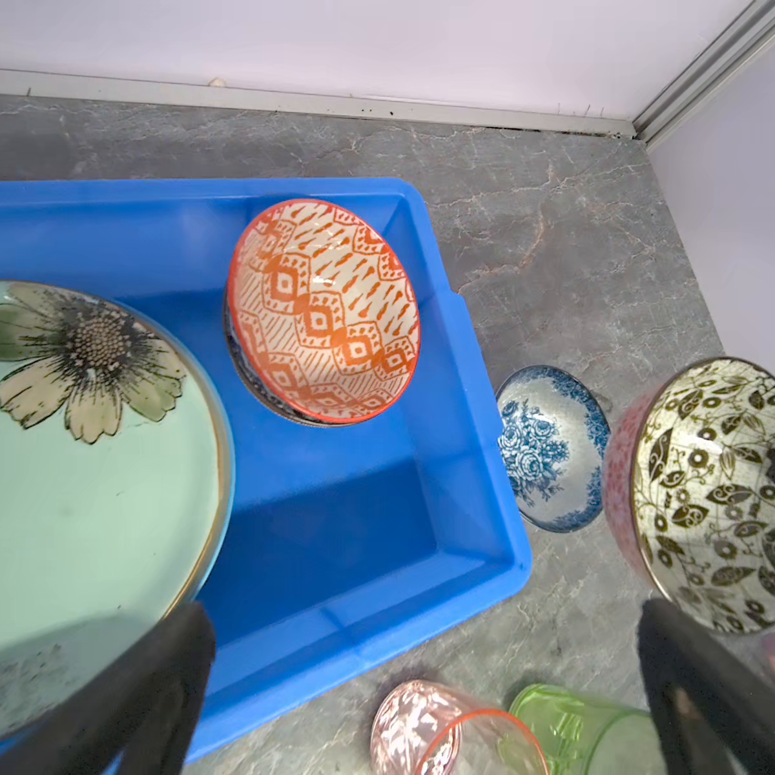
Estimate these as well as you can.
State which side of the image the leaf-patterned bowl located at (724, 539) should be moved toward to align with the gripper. Left.
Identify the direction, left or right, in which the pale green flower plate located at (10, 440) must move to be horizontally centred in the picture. Right.
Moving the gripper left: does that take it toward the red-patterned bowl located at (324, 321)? Yes.
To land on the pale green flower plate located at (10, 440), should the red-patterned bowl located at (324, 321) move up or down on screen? Down.
